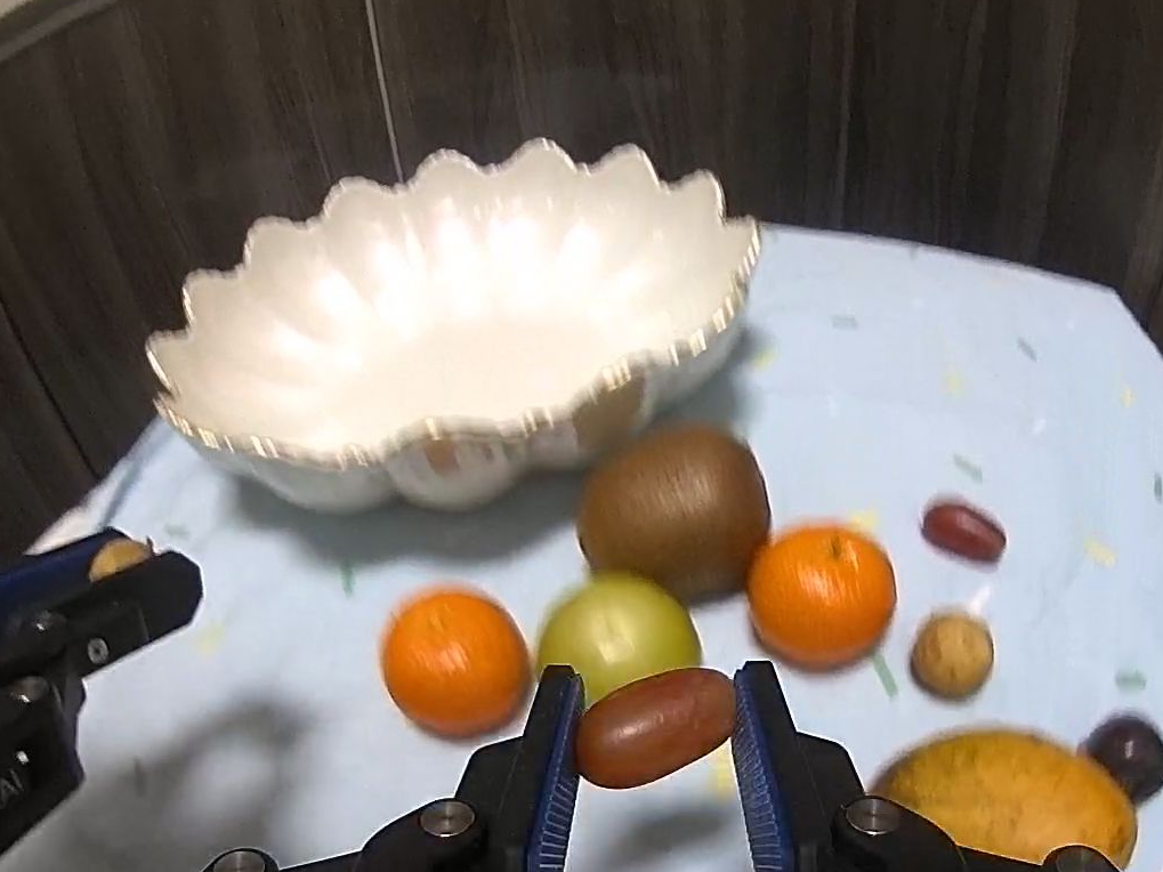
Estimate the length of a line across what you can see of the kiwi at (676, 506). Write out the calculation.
Real size ~ 6.1 cm
Edge pixels: (587, 474), (768, 540)
Size in the image = sqrt((768 - 587)**2 + (540 - 474)**2) = 193 px
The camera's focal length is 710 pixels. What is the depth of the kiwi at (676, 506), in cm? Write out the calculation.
Depth = focal length * real size / size in the image = 710 * 6.1 / 193 = 22.4 cm
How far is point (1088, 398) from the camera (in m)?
0.305
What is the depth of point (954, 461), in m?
0.281
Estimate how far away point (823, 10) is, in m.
0.545
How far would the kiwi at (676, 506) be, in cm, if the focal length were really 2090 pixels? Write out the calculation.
Depth = focal length * real size / size in the image = 2090 * 6.1 / 193 = 66.1 cm
